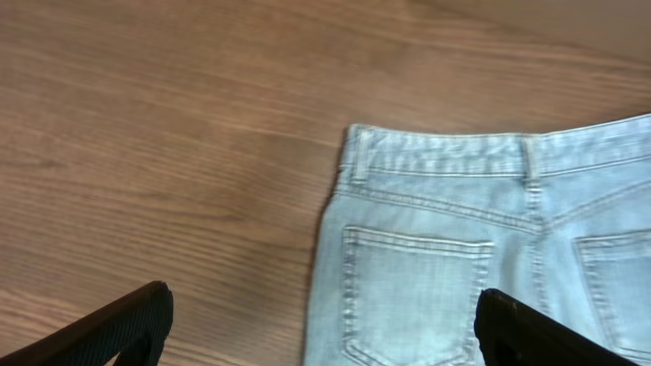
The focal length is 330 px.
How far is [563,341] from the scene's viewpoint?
0.210 ft

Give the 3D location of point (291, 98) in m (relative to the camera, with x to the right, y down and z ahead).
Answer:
(-0.034, -0.083, 0.319)

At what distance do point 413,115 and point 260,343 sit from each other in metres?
0.255

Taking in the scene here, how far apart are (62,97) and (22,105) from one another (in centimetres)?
3.8

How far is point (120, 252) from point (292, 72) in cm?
23.4

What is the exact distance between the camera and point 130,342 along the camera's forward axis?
0.251ft

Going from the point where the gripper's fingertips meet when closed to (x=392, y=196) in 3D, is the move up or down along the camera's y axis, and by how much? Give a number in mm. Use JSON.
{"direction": "up", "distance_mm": 22}

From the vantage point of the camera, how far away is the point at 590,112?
0.321 meters

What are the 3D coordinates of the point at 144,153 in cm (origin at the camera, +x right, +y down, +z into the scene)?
(-17.3, -2.9, 31.3)

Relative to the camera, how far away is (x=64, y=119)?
1.033 ft

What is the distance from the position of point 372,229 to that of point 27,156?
1.096 feet

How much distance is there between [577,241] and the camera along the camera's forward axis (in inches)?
12.14

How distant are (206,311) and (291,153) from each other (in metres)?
0.164

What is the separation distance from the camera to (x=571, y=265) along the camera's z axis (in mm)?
306

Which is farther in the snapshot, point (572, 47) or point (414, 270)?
point (572, 47)

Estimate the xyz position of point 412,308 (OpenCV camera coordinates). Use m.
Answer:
(0.078, 0.114, 0.301)

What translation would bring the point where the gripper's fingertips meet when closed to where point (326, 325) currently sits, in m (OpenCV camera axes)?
(0.000, 0.095, 0.203)

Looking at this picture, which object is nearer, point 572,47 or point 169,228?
point 169,228

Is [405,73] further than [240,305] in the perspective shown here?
Yes

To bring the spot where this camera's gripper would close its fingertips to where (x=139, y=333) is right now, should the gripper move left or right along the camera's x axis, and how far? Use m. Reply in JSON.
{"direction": "left", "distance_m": 0.045}

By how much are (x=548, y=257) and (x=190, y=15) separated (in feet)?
1.370

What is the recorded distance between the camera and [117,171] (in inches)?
12.22

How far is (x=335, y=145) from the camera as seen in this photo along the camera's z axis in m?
0.315

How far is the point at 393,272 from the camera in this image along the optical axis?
11.97 inches

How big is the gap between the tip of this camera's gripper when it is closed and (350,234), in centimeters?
21.3
